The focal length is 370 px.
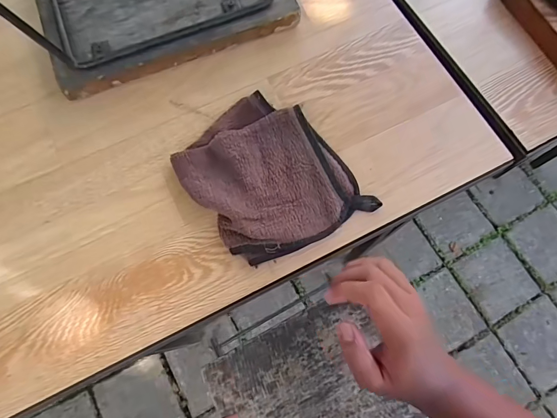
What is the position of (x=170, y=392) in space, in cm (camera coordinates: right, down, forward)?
(-30.3, 51.5, 104.7)

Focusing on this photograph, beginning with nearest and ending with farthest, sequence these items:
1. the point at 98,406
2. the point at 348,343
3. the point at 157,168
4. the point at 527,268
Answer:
the point at 348,343 → the point at 157,168 → the point at 98,406 → the point at 527,268

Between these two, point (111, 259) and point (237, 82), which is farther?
point (237, 82)

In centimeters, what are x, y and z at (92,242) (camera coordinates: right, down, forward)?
(-19.8, 3.6, 39.7)

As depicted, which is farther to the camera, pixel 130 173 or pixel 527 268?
pixel 527 268

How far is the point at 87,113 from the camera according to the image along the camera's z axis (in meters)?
0.447

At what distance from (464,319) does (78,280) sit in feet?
3.526

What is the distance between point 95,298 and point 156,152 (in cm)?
16.9

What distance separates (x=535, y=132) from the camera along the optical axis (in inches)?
17.35

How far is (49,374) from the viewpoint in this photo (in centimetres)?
35.3

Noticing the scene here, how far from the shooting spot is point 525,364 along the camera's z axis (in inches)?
42.44

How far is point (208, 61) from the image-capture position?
18.27 inches

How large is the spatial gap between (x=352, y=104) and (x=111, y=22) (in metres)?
0.310

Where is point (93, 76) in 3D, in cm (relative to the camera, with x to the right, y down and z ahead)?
(-21.3, -15.2, 42.9)

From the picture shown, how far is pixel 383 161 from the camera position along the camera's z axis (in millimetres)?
427

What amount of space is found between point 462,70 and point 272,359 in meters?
0.498

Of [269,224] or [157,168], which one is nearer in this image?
[269,224]

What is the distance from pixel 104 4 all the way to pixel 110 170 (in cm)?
21.8

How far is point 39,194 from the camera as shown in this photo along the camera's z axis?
0.418m

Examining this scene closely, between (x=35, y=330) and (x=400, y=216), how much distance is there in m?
0.388

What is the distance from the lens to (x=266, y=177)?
0.400 meters

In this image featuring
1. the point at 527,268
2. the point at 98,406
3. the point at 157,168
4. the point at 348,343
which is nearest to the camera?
the point at 348,343

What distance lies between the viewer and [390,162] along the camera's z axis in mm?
427
